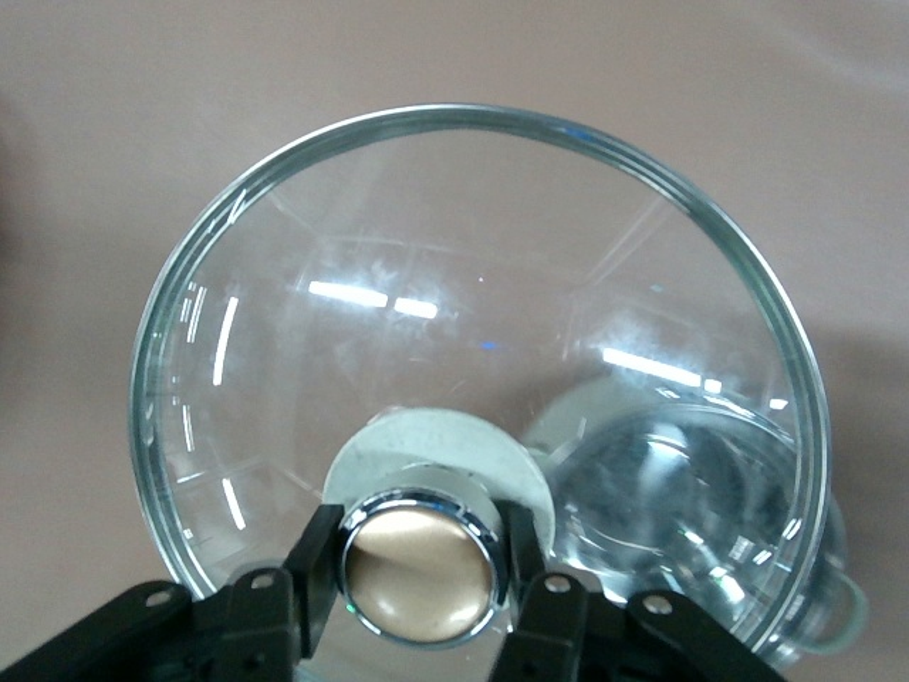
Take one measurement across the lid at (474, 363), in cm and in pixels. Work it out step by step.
Physical size ≈ 22.6 cm
Edges: (140, 331), (823, 397)
Size in the image = √((823 − 140)² + (397 − 331)²) = 686 px
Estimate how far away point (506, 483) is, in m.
0.155
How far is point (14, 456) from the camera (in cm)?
58.8
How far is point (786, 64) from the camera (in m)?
0.476
